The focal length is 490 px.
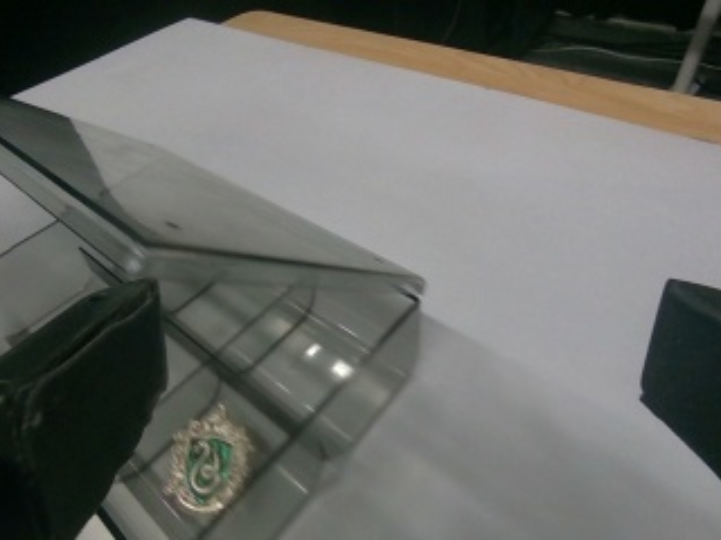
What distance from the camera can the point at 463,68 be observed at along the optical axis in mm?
459

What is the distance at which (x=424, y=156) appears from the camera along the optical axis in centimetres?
33.1

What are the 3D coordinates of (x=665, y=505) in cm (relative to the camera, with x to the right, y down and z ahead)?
(10.5, 8.1, 16.9)

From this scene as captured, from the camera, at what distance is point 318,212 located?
0.299 meters

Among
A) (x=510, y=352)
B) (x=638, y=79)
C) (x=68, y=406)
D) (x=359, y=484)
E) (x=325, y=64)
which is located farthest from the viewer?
(x=638, y=79)

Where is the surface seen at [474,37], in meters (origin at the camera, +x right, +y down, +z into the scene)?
(0.352, -0.723, 1.516)

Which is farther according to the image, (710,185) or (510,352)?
(710,185)

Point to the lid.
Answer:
[170,203]

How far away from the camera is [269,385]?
8.53 inches

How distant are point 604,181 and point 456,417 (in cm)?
18.2

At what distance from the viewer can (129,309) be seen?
0.237ft

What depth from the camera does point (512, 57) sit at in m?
1.633

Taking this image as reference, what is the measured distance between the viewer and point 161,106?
0.423 metres

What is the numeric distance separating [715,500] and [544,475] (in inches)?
2.19

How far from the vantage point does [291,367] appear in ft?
0.729

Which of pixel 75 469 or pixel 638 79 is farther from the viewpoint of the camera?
pixel 638 79

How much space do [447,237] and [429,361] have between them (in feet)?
0.268

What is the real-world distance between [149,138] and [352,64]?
190mm
